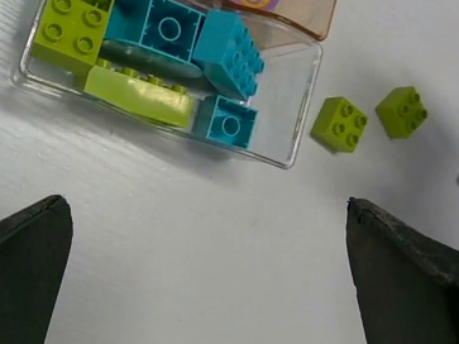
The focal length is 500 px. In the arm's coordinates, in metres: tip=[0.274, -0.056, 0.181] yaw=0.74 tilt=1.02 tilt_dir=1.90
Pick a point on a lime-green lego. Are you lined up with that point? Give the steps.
Lime-green lego: at (339, 125)
Going straight down, the gripper lands at: (64, 184)
Offset right in the image: about 0.194 m
Offset up in the image: about 0.039 m
Image right, in the arm's axes = (cos(yaw), sin(yaw)) = (cos(0.74), sin(0.74)) = (0.738, 0.674)
Image up, in the arm's axes = (-sin(yaw), cos(yaw)) = (-0.674, 0.738)
Move = offset right * image right + offset up * image up = 0.194 * (0.738, 0.674) + 0.039 * (-0.674, 0.738) = (0.117, 0.160) m
Goal = tip + move = (0.274, -0.056) + (0.117, 0.160) = (0.391, 0.104) m
Distance to move = sqrt(0.117^2 + 0.160^2) = 0.198 m
Lined up (within 0.02 m)? 0.198 >= 0.02, so no
